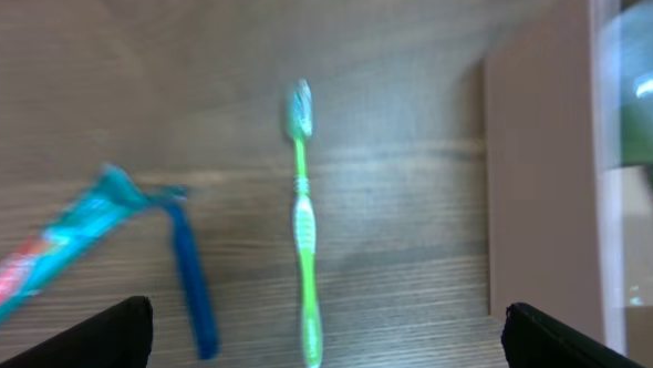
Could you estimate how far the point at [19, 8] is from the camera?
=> Close to 242 mm.
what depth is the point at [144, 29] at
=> Depth: 245 mm.
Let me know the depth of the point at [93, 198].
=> 236 mm from the camera.
